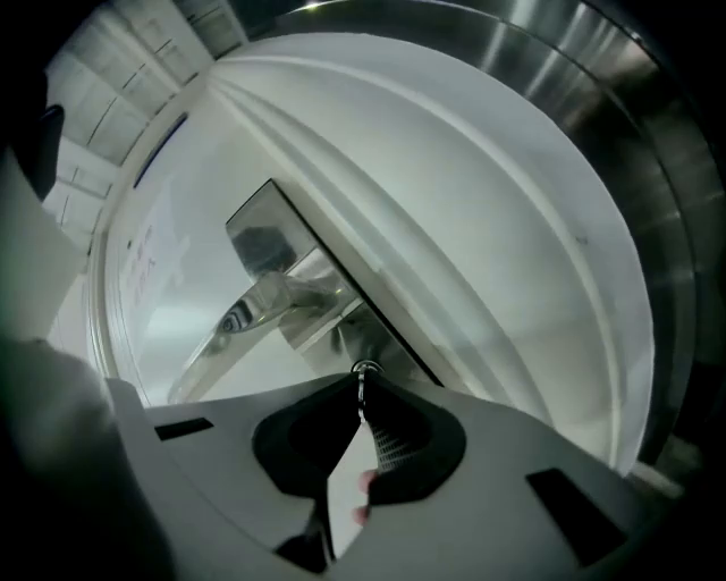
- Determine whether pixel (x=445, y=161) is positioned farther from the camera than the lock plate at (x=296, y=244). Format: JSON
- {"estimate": false}
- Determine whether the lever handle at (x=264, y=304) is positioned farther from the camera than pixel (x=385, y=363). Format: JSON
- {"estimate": false}
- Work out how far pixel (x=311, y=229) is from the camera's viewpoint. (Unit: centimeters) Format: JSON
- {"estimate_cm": 13.5}
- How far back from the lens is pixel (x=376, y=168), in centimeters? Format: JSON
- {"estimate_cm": 9.6}
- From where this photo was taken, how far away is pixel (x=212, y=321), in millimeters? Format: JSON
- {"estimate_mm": 144}
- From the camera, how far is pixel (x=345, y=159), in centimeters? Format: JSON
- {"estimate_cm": 10.1}
